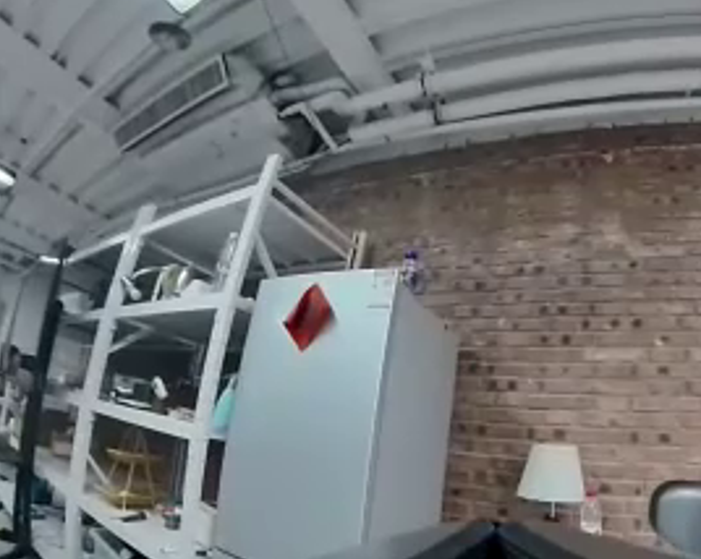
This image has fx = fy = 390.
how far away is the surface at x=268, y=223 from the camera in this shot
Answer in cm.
166.4 centimeters or so.
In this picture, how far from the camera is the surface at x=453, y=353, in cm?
It's 137.7 centimeters away.
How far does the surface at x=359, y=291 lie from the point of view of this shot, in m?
The depth is 1.083 meters.
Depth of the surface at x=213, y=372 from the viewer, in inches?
Around 48.1 inches.
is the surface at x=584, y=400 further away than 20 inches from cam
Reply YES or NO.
YES.
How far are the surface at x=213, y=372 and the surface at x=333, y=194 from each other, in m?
Roughly 1.364 meters.
